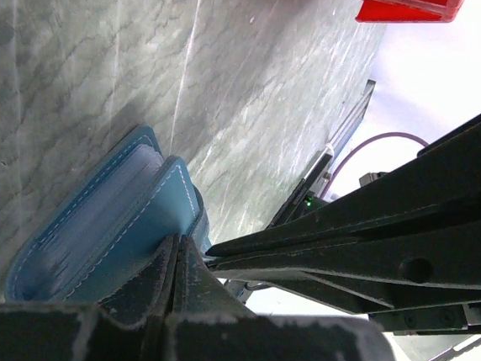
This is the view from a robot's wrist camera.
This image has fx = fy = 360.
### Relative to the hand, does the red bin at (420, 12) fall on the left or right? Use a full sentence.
From the hand's current position, the red bin is to the right.

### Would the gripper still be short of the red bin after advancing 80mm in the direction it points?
yes

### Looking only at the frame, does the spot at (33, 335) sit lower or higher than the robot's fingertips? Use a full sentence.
The spot at (33, 335) is lower in the frame.

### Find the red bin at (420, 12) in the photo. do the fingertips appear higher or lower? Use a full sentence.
In the photo, the fingertips appear lower than the red bin at (420, 12).

